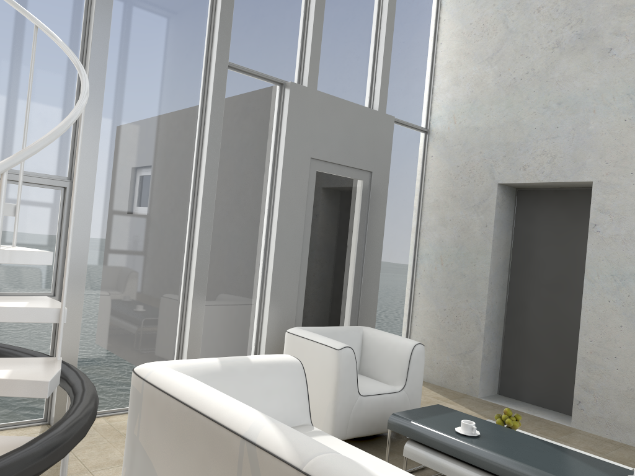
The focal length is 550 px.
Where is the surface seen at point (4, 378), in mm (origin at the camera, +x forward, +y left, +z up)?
(1840, 1047, -470)

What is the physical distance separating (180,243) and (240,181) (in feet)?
2.39

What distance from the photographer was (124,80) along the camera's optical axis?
152 inches

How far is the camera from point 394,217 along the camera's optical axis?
5.80 m

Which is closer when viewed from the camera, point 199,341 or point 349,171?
point 199,341

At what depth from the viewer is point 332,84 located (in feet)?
16.8

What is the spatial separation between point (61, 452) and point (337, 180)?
12.4ft

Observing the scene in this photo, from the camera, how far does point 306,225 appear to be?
16.0ft

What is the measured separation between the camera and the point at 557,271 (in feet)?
17.1

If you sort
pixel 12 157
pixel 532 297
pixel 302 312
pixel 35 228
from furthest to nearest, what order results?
pixel 532 297 > pixel 302 312 > pixel 35 228 > pixel 12 157

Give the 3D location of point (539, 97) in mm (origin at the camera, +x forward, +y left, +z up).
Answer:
(5113, -2067, 1306)

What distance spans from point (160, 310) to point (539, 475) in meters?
2.77

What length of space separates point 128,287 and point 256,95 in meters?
1.87

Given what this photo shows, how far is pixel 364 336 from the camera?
435cm

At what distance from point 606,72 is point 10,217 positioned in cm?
473

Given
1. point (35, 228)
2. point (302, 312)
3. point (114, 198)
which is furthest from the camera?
point (302, 312)

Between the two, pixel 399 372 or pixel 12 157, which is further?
pixel 399 372

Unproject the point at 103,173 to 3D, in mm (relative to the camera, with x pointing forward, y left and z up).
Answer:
(3792, 1477, 443)

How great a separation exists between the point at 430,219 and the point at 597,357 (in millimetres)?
2139

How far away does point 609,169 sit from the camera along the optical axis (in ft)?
15.1

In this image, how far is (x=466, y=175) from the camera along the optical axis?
564cm

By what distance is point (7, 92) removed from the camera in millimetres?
3382
